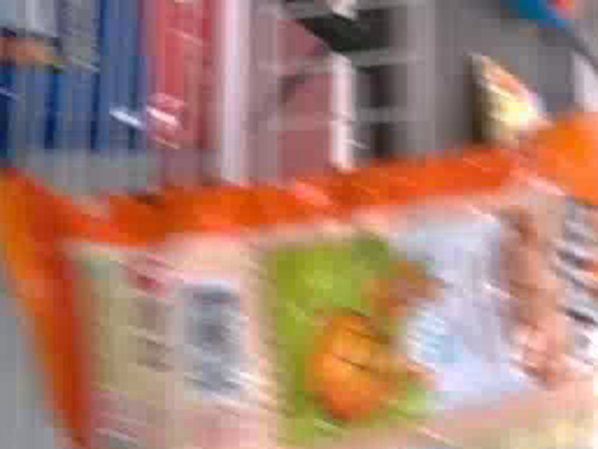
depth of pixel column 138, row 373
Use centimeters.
29.6
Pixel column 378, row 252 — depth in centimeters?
30.6
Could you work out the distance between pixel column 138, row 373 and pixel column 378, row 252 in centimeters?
8.5
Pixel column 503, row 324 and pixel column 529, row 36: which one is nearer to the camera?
pixel column 503, row 324
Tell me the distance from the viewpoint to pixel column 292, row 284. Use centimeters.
30.0
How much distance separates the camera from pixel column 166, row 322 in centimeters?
29.1
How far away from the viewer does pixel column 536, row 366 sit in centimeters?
32.3
